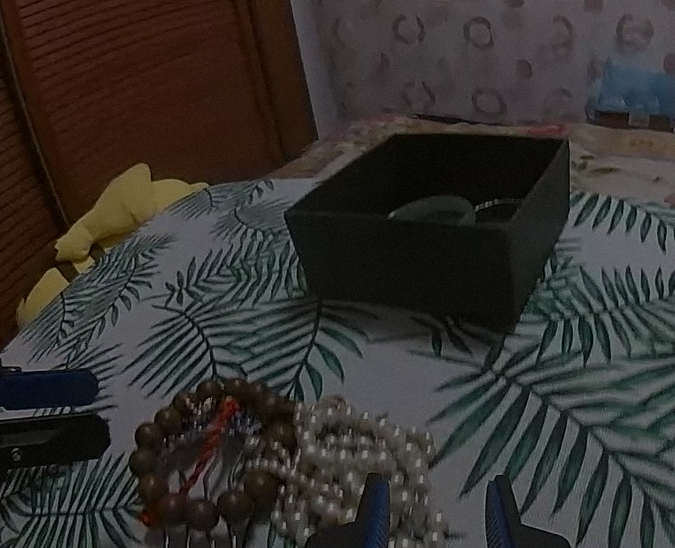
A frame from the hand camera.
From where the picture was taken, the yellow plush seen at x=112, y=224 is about 77.4 centimetres away.
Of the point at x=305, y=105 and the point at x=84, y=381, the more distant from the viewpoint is the point at x=305, y=105.
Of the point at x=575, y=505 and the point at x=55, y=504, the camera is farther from the point at x=55, y=504.
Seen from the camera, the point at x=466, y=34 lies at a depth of 195.6 centimetres.
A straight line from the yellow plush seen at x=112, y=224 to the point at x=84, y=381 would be 60.6 centimetres long.
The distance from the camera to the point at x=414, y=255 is 24.5 centimetres.
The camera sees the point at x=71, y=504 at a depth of 21.8 centimetres.
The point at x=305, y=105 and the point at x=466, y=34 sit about 87.1 centimetres from each other.
